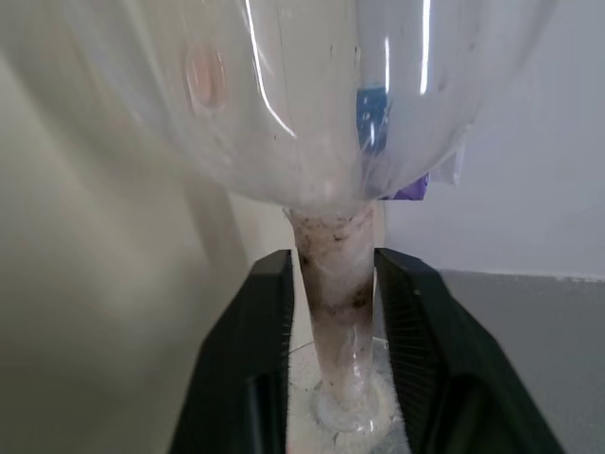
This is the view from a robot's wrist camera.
In camera coordinates, the surface at (331, 303) has a depth of 9.5 centimeters.
The distance from the camera to the surface at (67, 140) is 7.2 centimeters.
Between the surface at (314, 325) and the surface at (359, 227), the distance is 3.7 centimeters.
The camera is separated from the surface at (319, 418) by 12.8 centimeters.
Of the surface at (314, 325) and the surface at (500, 269), the one with the larger depth is the surface at (500, 269).
